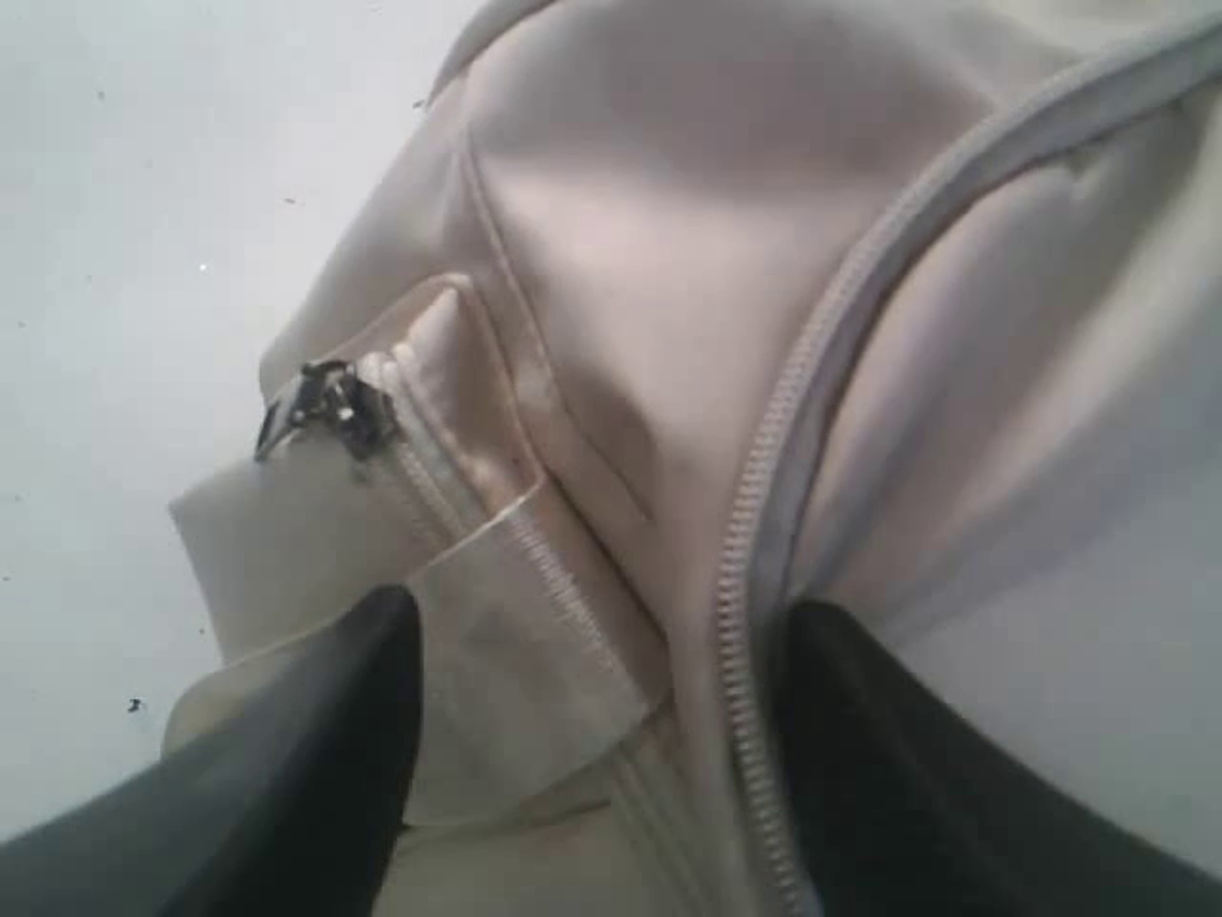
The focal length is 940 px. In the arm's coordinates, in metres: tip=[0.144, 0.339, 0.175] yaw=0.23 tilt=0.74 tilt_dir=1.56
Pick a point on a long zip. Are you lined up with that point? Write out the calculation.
Long zip: pixel (764, 480)
Spot straight below the gripper: (602, 669)
Error right in the image ≈ 0.014 m
Error up in the image ≈ 0.021 m
Image right, in the arm's axes = (cos(yaw), sin(yaw)) = (cos(0.23), sin(0.23)) = (0.974, 0.228)
Image up, in the arm's axes = (-sin(yaw), cos(yaw)) = (-0.228, 0.974)
Move = error right × image right + error up × image up = 0.014 × (0.974, 0.228) + 0.021 × (-0.228, 0.974) = (0.009, 0.024) m
New position = tip + move = (0.144, 0.339) + (0.009, 0.024) = (0.153, 0.363) m
Length of the move = √(0.009² + 0.024²) = 0.026 m
Lined up (within 0.02 m)? 0.026 ≥ 0.02, so no
